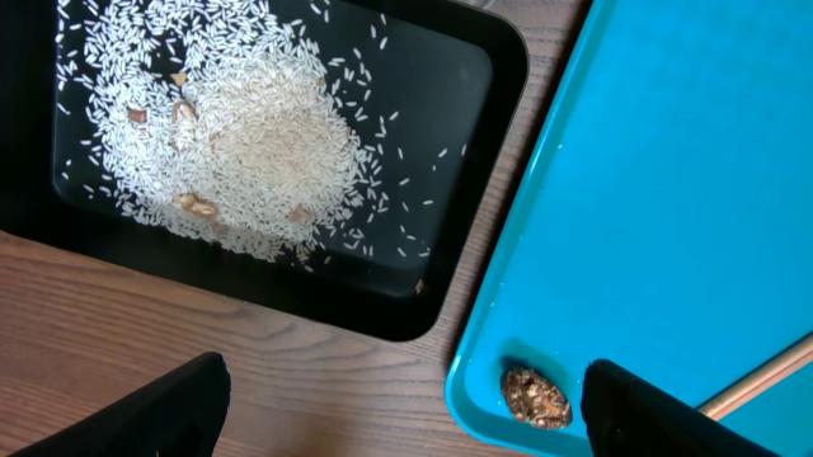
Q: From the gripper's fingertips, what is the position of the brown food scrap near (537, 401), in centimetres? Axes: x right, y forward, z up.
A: (8.8, 18.0, -8.2)
